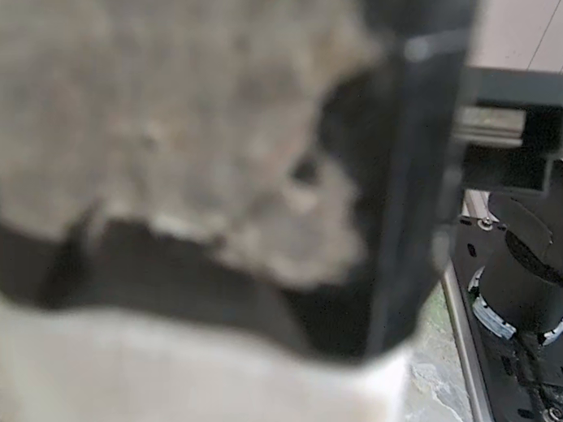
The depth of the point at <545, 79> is 10 cm.
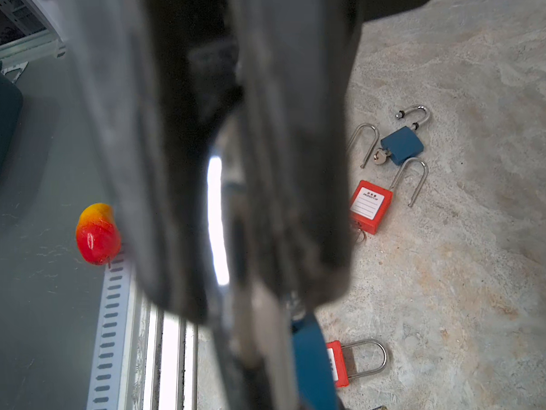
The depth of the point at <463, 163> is 35 cm.
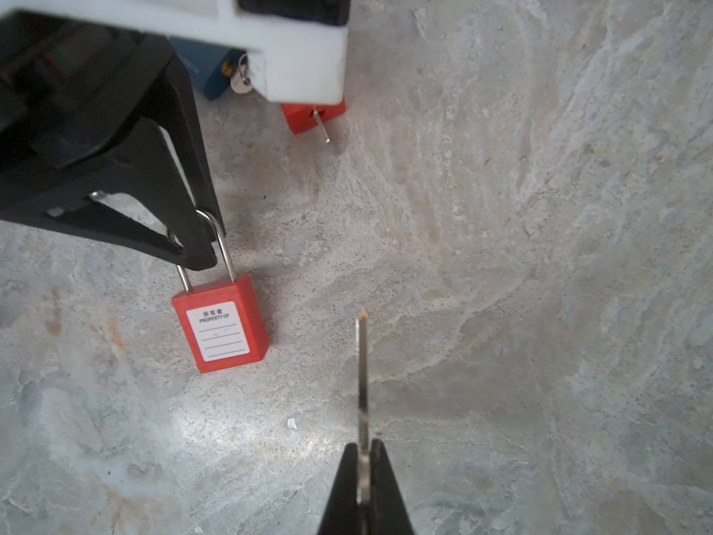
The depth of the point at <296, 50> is 9 cm.
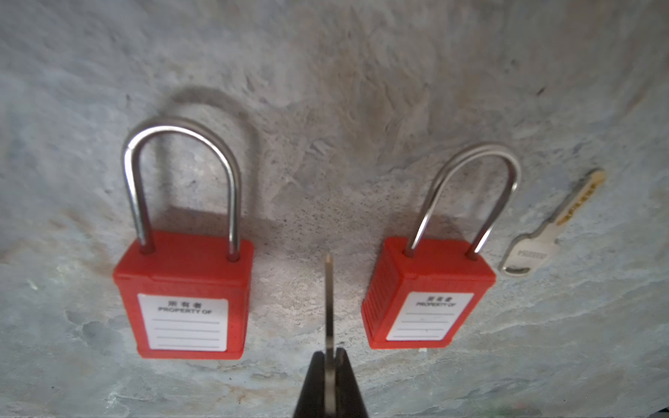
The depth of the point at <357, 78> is 7 cm.
